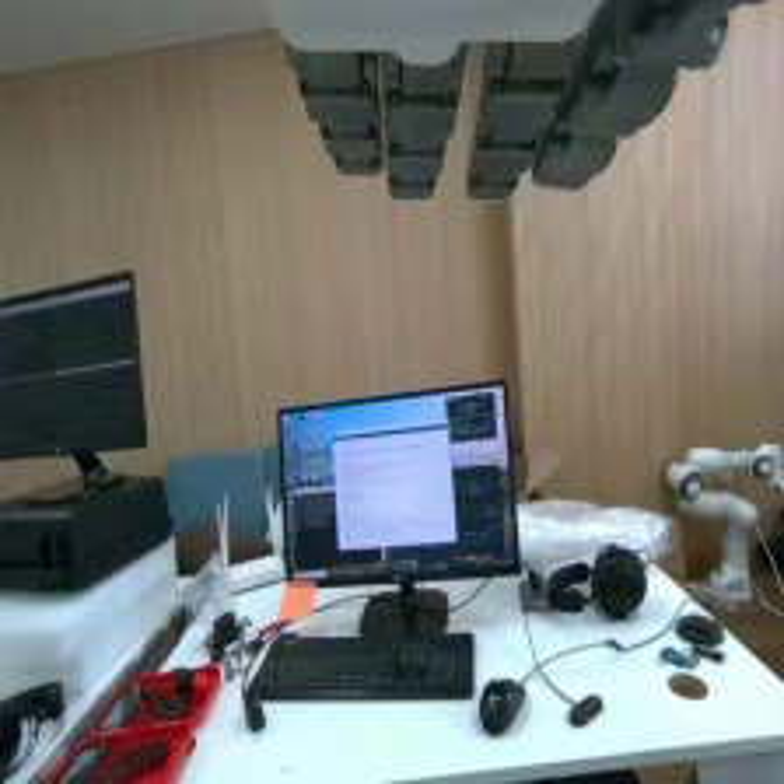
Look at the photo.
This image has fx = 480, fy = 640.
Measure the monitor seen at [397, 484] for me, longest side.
537 millimeters
